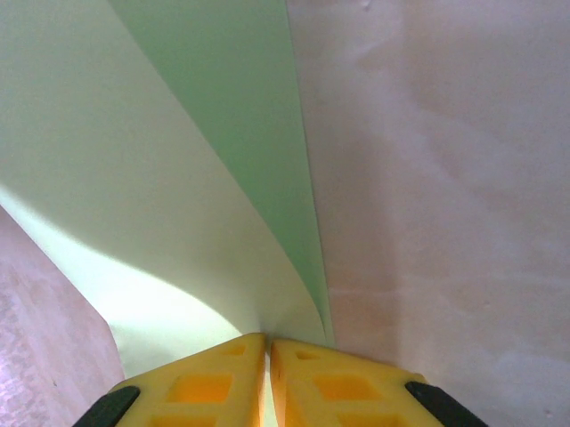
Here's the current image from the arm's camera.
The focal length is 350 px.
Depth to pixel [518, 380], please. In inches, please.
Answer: 2.3 in
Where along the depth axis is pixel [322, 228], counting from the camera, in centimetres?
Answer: 7.1 cm
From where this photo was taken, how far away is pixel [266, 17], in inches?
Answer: 2.5 in
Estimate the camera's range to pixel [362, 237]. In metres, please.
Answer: 0.067 m
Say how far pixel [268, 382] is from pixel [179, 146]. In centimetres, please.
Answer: 6.4 cm
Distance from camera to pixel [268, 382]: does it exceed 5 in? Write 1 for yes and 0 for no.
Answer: 0
